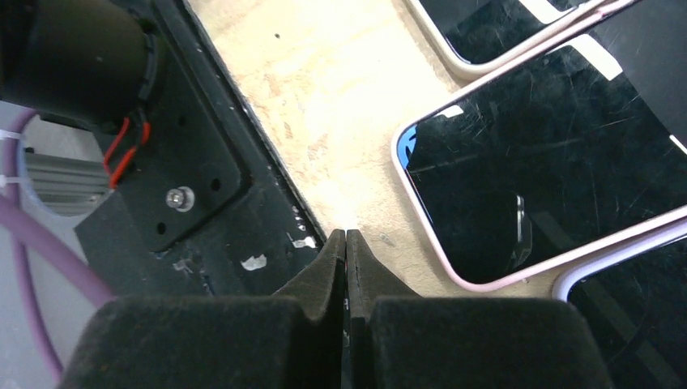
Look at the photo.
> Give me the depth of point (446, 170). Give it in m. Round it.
0.14 m
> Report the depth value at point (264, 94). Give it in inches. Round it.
7 in
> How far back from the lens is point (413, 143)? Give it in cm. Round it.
14 cm
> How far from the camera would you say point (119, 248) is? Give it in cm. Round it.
20 cm
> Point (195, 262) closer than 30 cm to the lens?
yes
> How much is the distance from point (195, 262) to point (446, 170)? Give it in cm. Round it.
13 cm
